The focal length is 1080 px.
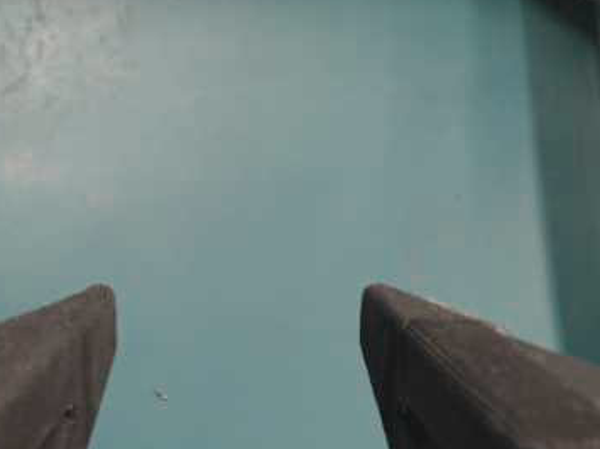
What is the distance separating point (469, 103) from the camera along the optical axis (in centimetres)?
30.8

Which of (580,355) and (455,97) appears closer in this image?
(580,355)

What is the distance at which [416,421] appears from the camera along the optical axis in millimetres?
141

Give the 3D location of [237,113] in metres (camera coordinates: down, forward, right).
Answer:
(-0.030, 0.297, -0.017)

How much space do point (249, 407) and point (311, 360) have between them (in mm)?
20

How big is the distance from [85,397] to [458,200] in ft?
0.544

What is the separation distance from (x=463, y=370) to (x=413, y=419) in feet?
0.078

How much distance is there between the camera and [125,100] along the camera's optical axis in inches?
11.59

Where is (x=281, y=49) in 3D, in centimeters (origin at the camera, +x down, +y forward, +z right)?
(-5.0, 31.1, -0.5)

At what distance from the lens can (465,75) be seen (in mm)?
314

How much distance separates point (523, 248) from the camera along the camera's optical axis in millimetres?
285

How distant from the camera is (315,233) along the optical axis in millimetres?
280

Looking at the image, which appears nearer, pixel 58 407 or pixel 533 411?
pixel 533 411

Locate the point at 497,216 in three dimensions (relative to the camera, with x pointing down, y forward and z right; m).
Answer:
(-0.002, 0.289, 0.052)

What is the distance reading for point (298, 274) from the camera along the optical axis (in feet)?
0.895

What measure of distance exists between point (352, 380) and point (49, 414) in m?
0.142

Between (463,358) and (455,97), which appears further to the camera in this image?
(455,97)

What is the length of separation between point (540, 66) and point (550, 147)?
0.028m

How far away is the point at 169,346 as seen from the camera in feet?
0.844

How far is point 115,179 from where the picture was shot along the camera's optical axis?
0.281 meters

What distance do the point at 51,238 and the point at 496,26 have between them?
0.146 metres

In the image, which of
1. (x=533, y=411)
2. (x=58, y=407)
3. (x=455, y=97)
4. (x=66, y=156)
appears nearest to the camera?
(x=533, y=411)

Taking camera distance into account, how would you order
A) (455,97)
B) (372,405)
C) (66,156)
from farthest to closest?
1. (455,97)
2. (66,156)
3. (372,405)
